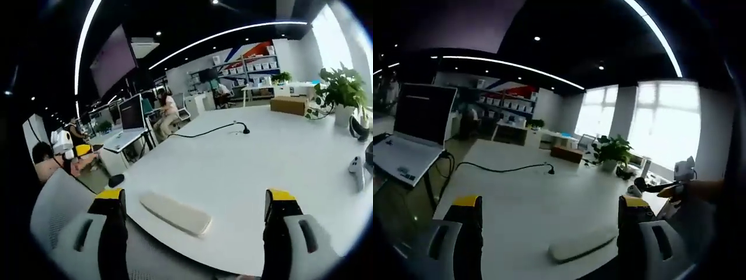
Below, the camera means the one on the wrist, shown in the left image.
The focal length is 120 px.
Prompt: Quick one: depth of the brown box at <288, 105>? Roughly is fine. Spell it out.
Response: six hundred fifty-four millimetres

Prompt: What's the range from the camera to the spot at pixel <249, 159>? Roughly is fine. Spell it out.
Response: four hundred eighteen millimetres

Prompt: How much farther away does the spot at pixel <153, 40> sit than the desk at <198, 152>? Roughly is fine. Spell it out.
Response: two thousand seventy-six millimetres

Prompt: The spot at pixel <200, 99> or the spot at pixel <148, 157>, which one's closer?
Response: the spot at pixel <148, 157>

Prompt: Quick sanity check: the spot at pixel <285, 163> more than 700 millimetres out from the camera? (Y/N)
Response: N

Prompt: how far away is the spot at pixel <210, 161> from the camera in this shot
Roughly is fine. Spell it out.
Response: four hundred seventy-nine millimetres

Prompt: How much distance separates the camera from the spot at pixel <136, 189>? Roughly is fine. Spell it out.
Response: four hundred twenty-five millimetres

